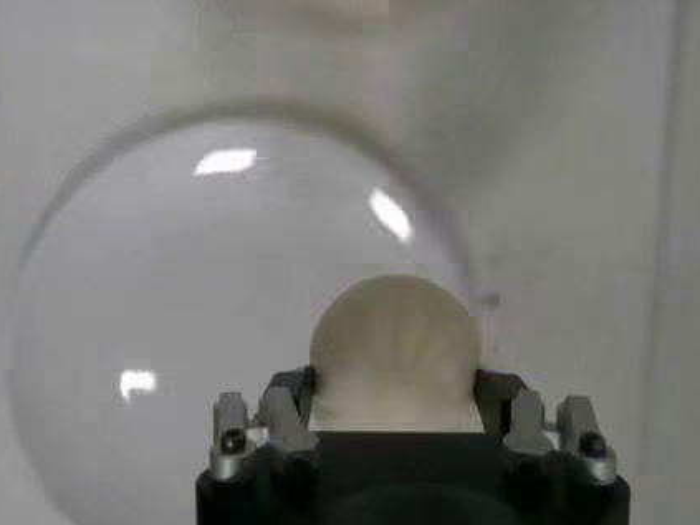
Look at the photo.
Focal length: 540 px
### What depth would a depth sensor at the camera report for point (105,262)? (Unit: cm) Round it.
around 37 centimeters

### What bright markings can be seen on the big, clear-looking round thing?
Shiny white light reflections

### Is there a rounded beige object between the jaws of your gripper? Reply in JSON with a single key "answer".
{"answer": "yes"}

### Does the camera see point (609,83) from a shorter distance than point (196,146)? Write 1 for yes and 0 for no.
0

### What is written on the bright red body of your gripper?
The gripper's body is black, not red.

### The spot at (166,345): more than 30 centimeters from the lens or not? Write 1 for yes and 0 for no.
1

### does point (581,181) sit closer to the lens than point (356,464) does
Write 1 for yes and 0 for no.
0

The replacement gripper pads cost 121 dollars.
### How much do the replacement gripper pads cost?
The replacement gripper pads cost 121 dollars.

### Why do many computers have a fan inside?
A fan moves air through the computer to keep its parts from overheating.

